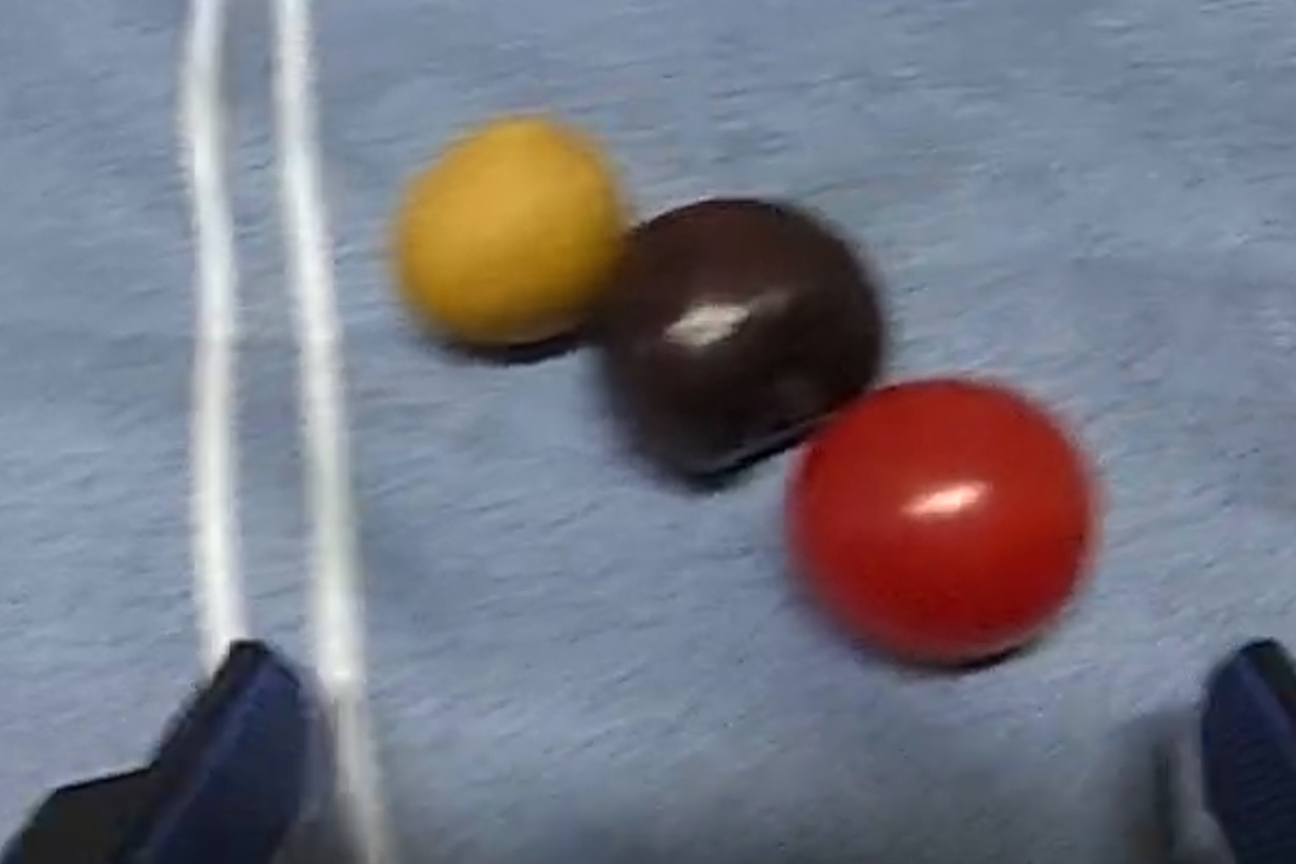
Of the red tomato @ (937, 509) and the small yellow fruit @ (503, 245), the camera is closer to the red tomato.
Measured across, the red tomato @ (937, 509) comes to 3.0 cm.
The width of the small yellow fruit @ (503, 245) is 2.6 cm.
